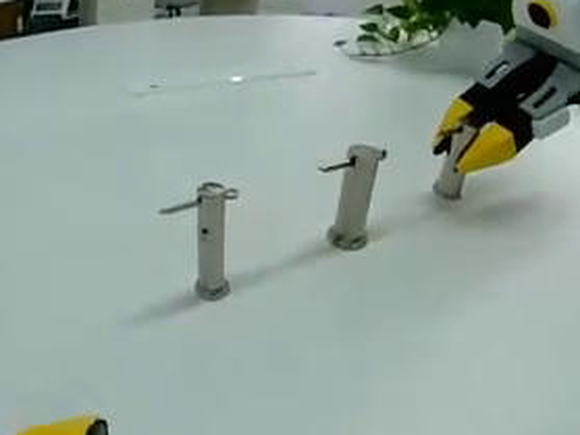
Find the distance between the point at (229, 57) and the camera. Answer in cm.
Estimated at 69.3 centimeters.

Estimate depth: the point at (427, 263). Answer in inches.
I'd estimate 10.9 inches.

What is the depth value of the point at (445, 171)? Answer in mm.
344 millimeters or so.

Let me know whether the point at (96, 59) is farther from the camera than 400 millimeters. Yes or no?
Yes

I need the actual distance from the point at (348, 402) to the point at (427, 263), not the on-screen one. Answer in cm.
About 12.5 centimeters apart.

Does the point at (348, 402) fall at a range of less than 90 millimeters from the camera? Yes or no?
No

